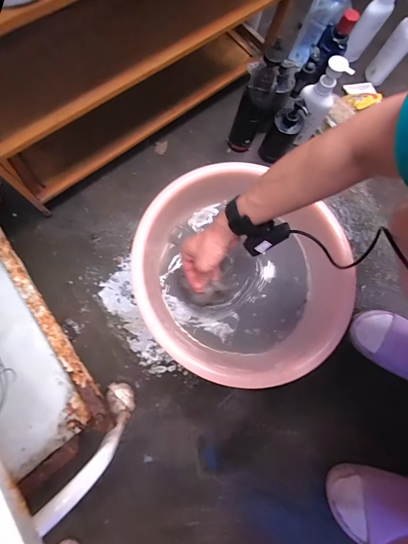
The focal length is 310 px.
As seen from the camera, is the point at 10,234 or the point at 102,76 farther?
the point at 10,234

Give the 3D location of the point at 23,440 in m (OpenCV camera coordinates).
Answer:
(-0.254, 0.229, 0.464)

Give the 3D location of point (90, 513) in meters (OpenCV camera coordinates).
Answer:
(-0.194, 0.397, 0.591)

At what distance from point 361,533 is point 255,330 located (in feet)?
1.120

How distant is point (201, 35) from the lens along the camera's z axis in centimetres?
48.5

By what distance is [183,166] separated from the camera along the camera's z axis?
71.0 centimetres

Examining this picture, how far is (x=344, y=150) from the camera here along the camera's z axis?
0.303 metres

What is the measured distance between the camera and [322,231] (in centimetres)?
60.8

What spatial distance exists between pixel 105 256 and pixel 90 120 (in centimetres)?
32.3

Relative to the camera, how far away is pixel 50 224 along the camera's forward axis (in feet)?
2.130

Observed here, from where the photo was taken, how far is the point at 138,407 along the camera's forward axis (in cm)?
62.6

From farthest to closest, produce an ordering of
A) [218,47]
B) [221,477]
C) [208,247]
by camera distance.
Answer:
[218,47], [221,477], [208,247]

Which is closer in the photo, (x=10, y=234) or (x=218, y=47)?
(x=10, y=234)

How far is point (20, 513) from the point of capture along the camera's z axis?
0.689 feet

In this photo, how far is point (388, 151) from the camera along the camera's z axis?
0.295 metres

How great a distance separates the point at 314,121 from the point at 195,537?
82.3 cm

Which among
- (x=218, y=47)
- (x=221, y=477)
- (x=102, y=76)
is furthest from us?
(x=218, y=47)

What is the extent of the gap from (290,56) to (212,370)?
0.814m

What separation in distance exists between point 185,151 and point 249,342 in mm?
454

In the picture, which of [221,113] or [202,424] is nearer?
[202,424]

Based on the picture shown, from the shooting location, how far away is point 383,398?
30.34 inches

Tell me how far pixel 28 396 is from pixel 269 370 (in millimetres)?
371

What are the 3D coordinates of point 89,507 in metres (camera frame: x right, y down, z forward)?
(-0.196, 0.389, 0.592)
